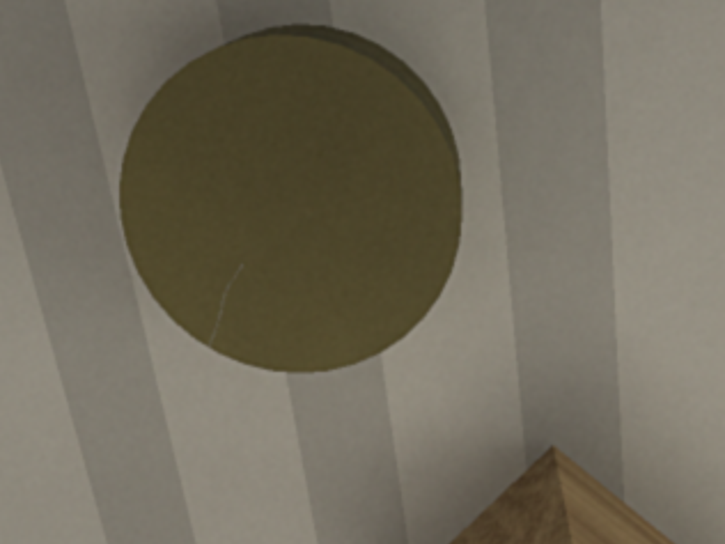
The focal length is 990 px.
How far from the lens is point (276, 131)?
0.526 feet

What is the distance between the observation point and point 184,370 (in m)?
0.20

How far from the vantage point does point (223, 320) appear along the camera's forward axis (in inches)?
6.74

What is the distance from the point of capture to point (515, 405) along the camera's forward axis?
196 millimetres

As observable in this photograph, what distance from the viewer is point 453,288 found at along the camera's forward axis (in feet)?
0.62

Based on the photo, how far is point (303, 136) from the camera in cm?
16.0

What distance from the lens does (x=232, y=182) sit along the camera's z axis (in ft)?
0.54

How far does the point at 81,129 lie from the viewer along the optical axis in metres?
0.19
